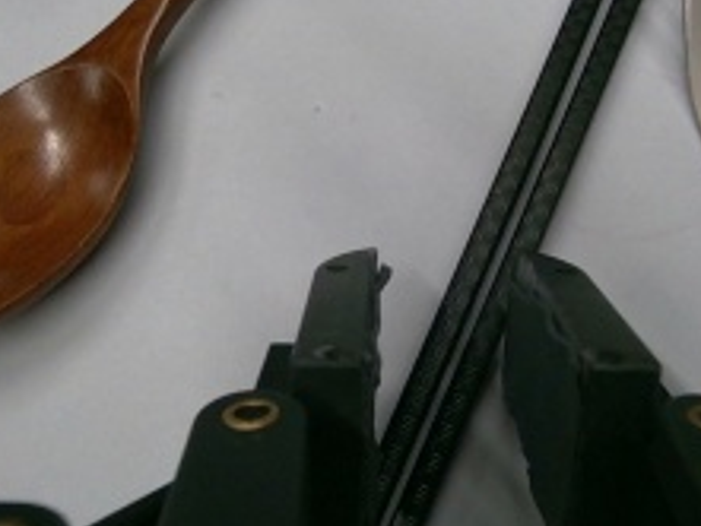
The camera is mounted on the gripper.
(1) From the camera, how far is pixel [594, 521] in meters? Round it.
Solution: 0.07 m.
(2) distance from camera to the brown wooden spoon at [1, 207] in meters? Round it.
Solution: 0.13 m.
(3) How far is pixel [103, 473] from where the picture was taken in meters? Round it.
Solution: 0.12 m.
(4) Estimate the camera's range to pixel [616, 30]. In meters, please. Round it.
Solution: 0.14 m.
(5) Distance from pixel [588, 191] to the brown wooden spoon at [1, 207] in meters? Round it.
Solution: 0.11 m.
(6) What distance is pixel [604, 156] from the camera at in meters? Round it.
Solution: 0.13 m.
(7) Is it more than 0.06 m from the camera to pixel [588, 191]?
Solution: Yep.
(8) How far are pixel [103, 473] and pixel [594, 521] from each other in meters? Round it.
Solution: 0.08 m.
